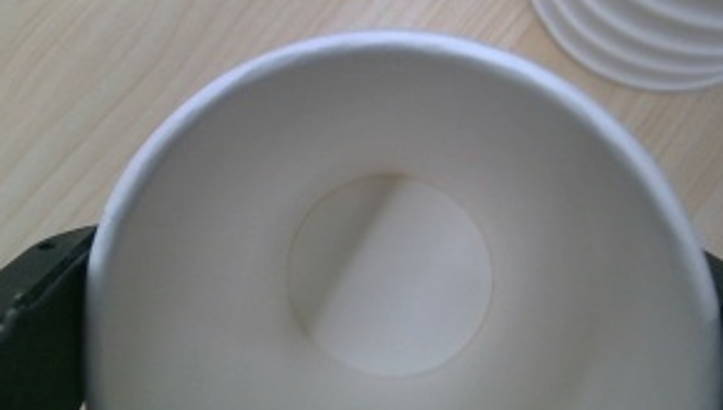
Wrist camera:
**32 centimetres — is the spot at (x=185, y=41) closer than that to the camera? Reply YES or NO.**
YES

**Let me check the distance from the spot at (x=667, y=316) to the spot at (x=535, y=48).**
Somewhere around 13.2 centimetres.

**Looking at this photo, is the spot at (x=667, y=316) farther from the camera than the spot at (x=55, y=172)? Reply YES or NO.**
NO

